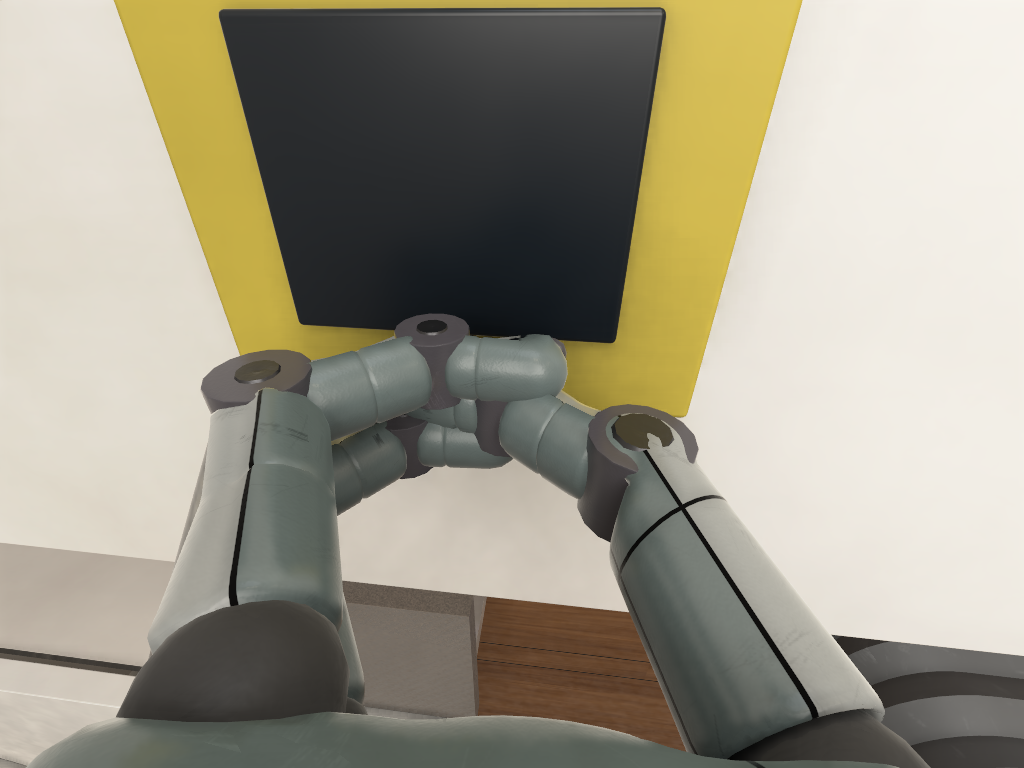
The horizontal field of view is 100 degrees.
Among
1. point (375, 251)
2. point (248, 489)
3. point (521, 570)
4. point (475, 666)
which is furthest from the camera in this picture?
point (475, 666)

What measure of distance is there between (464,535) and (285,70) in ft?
0.809

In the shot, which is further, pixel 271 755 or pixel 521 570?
pixel 521 570

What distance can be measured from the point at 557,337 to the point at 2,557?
1.274 meters

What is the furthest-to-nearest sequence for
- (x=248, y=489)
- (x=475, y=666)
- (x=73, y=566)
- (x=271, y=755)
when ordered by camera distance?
(x=475, y=666), (x=73, y=566), (x=248, y=489), (x=271, y=755)

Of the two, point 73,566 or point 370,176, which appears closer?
point 370,176

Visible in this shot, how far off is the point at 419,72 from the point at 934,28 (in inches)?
6.23

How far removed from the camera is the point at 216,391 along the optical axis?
0.071m

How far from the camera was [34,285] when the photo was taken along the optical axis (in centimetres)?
21.3

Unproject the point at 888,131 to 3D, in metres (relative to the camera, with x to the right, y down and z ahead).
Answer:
(0.126, -0.085, 0.145)

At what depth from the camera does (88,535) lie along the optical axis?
32.2 centimetres

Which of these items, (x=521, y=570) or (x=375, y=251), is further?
(x=521, y=570)

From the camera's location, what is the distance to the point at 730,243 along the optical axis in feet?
0.338

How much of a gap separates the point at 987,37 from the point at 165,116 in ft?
0.756

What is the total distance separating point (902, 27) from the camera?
0.431 feet

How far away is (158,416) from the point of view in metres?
0.250

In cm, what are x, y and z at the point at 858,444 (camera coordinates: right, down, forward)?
(16.8, 2.9, 21.0)

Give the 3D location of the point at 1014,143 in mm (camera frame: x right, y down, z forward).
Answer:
(166, -79, 143)

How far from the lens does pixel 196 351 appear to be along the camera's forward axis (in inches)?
8.78

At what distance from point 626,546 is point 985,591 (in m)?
0.332

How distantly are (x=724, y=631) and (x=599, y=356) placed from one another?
0.263ft

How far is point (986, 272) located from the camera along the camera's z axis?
0.164 meters

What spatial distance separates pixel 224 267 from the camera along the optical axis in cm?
12.0
